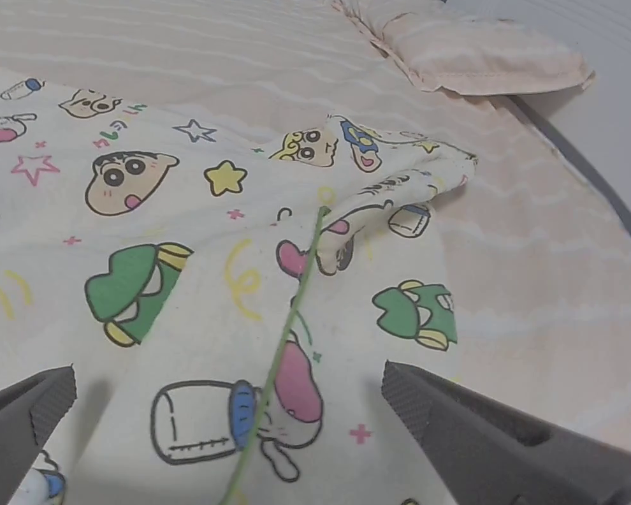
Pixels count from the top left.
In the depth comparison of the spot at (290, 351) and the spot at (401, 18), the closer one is the spot at (290, 351).
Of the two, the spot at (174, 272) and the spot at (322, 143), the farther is the spot at (322, 143).
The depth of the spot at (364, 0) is 27.8 in.
